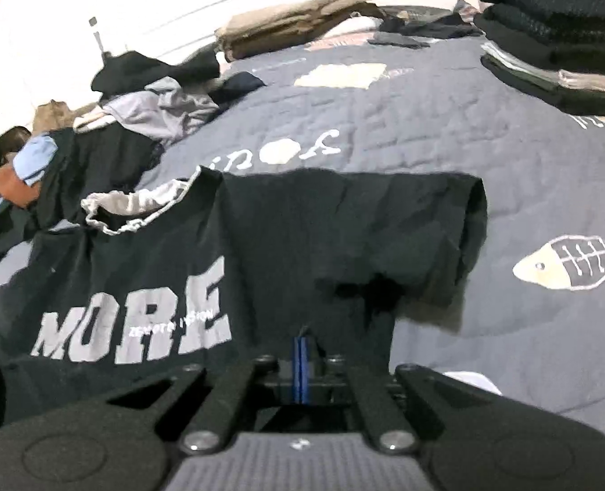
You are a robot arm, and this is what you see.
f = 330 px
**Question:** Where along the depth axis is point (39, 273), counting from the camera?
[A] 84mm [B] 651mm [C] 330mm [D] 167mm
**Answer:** C

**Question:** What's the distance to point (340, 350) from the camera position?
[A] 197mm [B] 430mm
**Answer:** A

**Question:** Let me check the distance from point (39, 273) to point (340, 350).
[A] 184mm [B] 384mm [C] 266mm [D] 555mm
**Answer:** B

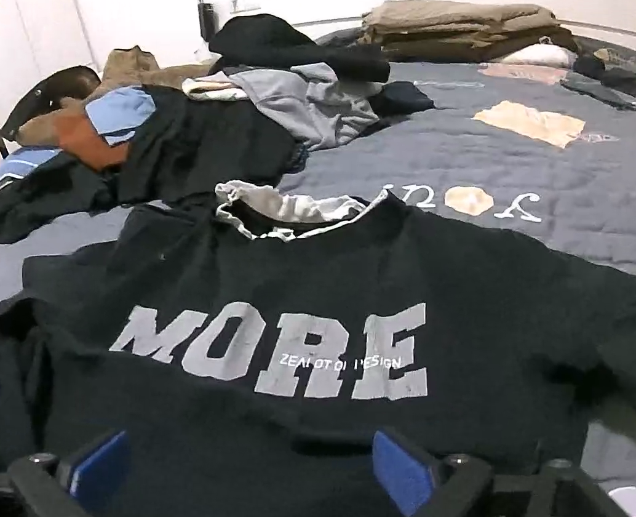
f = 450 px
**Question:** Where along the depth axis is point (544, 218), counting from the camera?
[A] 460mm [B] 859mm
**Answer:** A

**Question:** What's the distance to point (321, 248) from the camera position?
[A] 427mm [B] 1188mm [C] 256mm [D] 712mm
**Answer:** A

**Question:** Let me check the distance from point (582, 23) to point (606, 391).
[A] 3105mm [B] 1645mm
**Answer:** B

